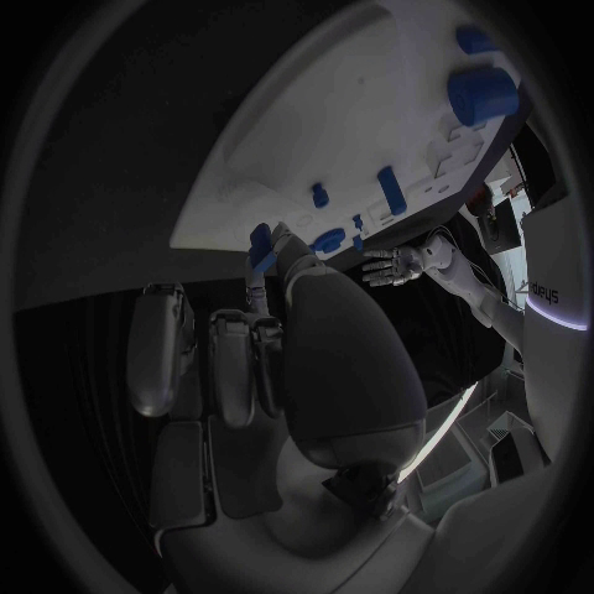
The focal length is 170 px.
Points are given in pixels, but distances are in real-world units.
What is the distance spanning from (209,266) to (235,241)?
2.85 inches

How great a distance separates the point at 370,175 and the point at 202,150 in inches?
5.53

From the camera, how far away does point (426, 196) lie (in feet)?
0.714

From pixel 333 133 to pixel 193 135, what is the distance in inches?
3.35

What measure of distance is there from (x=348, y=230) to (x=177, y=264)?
293mm

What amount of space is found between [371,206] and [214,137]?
0.742ft

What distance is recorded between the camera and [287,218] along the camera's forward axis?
0.192m

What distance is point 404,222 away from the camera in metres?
0.362

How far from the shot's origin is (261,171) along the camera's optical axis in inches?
3.77

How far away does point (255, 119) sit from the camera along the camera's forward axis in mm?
65

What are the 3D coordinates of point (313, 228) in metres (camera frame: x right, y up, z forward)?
(0.032, 0.083, 0.243)

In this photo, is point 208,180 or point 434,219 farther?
point 434,219

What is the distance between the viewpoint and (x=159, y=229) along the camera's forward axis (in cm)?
12.4

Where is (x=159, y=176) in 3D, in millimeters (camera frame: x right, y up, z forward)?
(-92, 67, 81)

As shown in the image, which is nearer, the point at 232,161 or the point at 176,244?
the point at 232,161

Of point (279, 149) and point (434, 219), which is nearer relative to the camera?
point (279, 149)

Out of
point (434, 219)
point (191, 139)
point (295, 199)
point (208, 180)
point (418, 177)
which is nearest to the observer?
point (191, 139)

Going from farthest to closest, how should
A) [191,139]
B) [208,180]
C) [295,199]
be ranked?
[295,199]
[208,180]
[191,139]

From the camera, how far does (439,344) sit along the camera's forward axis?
0.821 m

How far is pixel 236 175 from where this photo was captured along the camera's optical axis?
107 millimetres

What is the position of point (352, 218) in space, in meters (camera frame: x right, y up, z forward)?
(0.098, 0.103, 0.251)

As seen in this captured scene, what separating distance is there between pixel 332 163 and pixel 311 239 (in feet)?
0.569

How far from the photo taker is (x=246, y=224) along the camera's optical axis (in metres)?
0.174
